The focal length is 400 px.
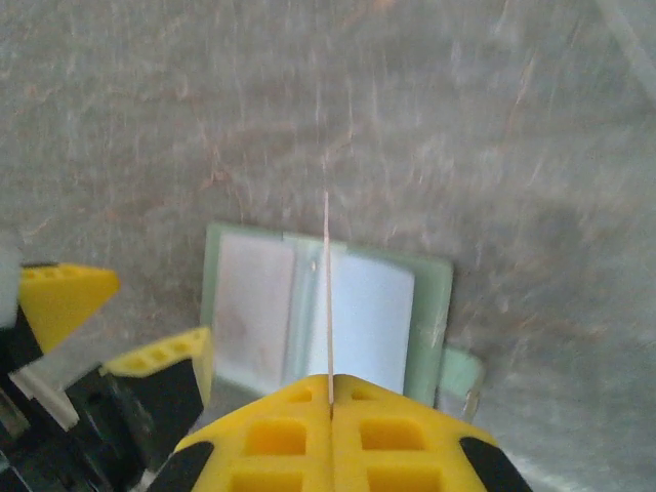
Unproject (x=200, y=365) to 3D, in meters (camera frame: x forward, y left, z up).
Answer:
(0.197, 0.065, -0.061)

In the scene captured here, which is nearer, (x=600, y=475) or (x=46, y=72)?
(x=600, y=475)

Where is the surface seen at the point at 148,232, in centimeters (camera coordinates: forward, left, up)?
(30.8, 14.2, 0.8)

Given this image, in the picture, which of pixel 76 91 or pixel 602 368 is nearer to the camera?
pixel 602 368

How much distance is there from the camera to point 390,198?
20.9cm

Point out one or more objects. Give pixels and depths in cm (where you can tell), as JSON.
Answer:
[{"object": "thin credit card", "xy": [328, 297]}, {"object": "open card holder", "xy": [432, 297], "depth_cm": 19.9}]

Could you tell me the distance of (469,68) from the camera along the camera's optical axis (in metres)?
0.187

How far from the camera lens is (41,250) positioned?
391 mm

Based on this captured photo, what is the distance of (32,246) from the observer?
0.400 meters

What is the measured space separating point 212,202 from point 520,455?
0.227 metres

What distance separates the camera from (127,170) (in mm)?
319

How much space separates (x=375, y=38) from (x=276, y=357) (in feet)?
0.623

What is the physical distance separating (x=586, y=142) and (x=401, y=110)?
8.5 centimetres

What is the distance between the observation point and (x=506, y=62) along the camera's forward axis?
179mm

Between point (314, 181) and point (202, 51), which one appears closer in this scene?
point (314, 181)

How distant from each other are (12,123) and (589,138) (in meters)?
0.513

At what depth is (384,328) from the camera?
0.204m

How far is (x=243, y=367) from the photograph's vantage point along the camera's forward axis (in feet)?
0.825
